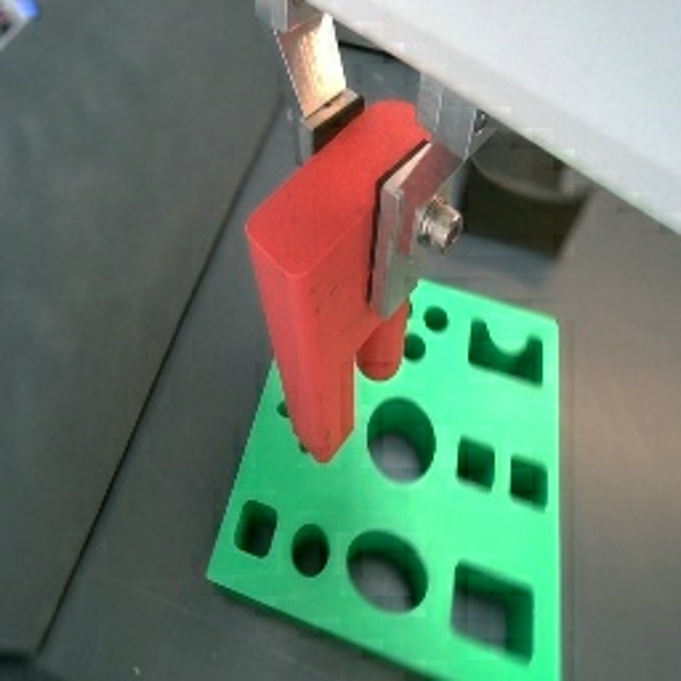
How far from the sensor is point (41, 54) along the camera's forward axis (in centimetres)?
34.0

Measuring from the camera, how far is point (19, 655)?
0.290 m

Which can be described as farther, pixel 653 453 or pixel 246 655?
pixel 653 453

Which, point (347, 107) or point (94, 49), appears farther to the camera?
point (94, 49)

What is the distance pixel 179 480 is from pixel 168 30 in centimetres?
34.6

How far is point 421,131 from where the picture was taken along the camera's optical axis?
0.430 ft

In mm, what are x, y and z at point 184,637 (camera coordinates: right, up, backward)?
(-108, -162, -304)

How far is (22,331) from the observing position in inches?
12.14

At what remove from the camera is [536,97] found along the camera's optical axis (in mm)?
66

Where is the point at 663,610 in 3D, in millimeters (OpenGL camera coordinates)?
(250, -151, -313)

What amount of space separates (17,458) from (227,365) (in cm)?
16.8

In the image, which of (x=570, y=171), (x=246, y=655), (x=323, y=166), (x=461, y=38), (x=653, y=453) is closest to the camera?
(x=461, y=38)

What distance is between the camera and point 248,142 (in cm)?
50.4

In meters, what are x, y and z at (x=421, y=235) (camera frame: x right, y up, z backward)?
(0.025, 0.023, -0.117)

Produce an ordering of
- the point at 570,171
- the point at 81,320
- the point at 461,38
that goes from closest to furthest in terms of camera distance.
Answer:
the point at 461,38, the point at 81,320, the point at 570,171

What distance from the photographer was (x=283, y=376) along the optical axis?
16.1 cm

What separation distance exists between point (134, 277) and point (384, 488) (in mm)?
263

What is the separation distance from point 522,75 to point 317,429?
0.412ft

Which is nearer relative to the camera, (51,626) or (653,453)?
(51,626)

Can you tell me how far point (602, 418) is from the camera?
1.233ft

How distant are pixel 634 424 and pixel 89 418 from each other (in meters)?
0.474

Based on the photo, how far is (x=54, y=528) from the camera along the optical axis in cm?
31.0

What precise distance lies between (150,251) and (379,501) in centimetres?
27.2
